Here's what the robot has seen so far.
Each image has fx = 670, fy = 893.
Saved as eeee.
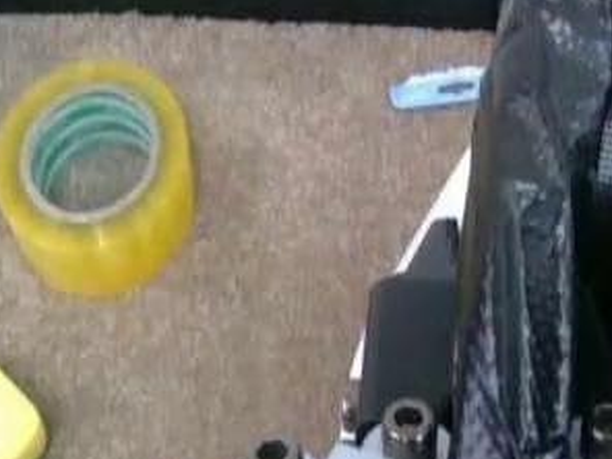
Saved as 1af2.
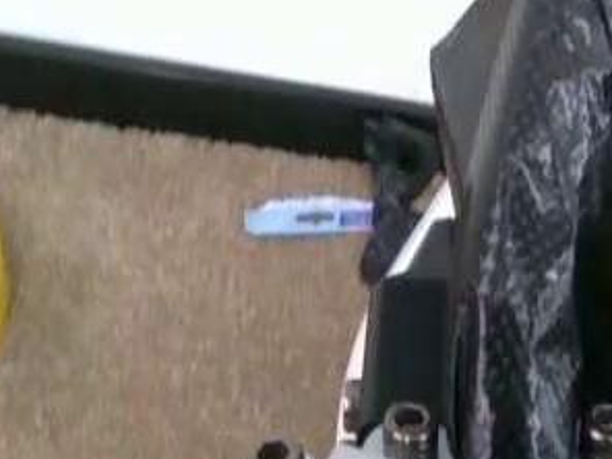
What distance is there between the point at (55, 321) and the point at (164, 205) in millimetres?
Estimated: 99 mm.
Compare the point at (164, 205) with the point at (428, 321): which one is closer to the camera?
The nearer one is the point at (428, 321).
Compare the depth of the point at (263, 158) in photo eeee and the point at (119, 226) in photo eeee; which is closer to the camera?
The point at (119, 226) in photo eeee.
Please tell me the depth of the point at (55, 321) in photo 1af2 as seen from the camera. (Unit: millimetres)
Maybe 460 mm.
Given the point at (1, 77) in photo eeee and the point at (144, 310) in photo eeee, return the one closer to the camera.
Pretty sure it's the point at (144, 310) in photo eeee.
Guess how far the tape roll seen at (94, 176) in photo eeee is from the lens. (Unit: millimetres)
It's roughly 500 mm from the lens.
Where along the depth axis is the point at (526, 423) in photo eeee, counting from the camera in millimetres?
85 mm from the camera.
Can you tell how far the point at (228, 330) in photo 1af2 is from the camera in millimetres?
Looks like 475 mm.
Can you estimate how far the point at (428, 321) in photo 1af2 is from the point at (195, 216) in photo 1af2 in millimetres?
That's roughly 421 mm.
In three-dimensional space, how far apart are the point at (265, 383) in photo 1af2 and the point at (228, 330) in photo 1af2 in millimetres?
That's roughly 39 mm.
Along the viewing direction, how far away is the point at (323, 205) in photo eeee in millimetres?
Depth: 494 mm.
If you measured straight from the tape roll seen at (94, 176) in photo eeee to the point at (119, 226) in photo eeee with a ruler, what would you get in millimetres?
Around 74 mm.
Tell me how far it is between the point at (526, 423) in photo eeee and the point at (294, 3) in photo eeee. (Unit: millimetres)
Looks like 492 mm.
